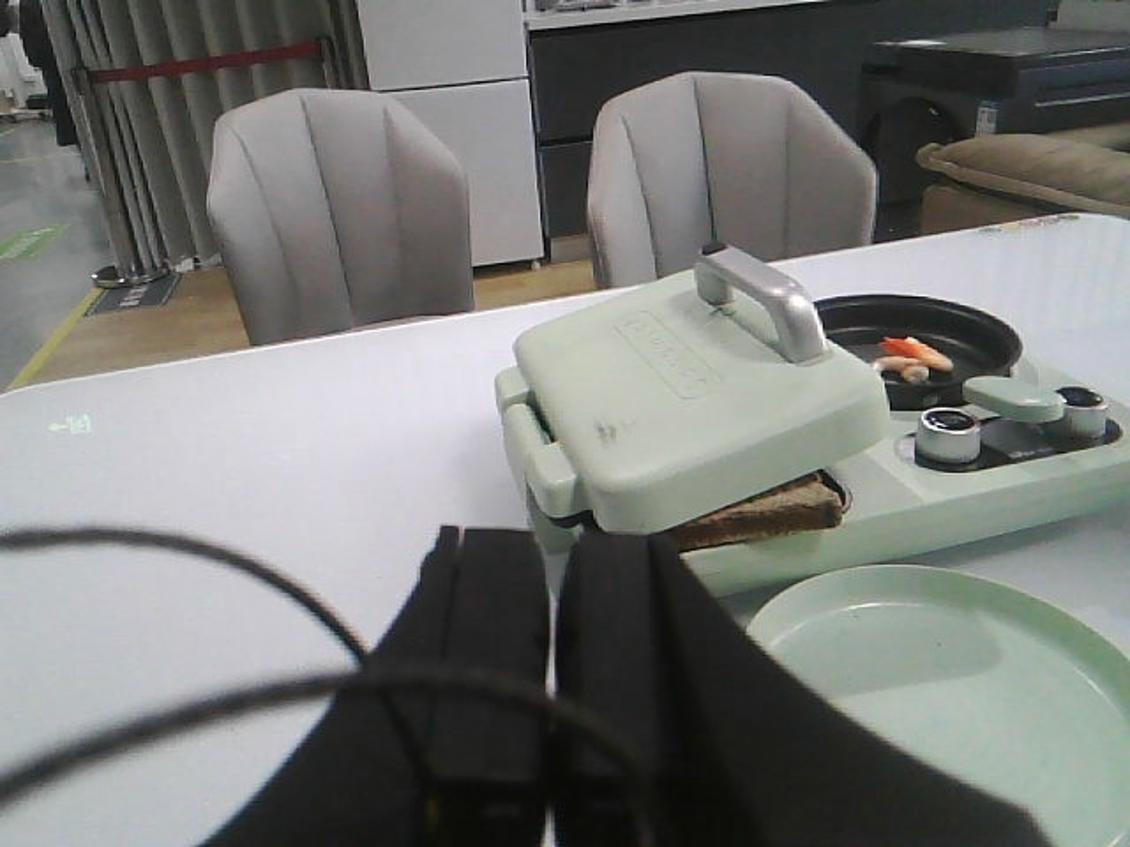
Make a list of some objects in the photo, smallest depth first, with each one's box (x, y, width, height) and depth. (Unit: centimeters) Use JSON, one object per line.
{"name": "light green plate", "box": [749, 565, 381, 282], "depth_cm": 41.6}
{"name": "bread slice", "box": [667, 473, 177, 79], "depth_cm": 43.5}
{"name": "light green breakfast machine", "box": [496, 245, 634, 350], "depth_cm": 47.7}
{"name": "orange shrimp", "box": [881, 337, 72, 35], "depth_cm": 60.3}
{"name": "black frying pan", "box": [814, 295, 208, 116], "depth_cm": 62.9}
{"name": "beige upholstered chair", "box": [588, 72, 290, 216], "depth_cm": 146.2}
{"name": "brown cushion", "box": [916, 134, 214, 83], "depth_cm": 164.3}
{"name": "beige upholstered chair", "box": [208, 90, 265, 254], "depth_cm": 173.7}
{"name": "brown cushion", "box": [918, 180, 131, 55], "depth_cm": 187.1}

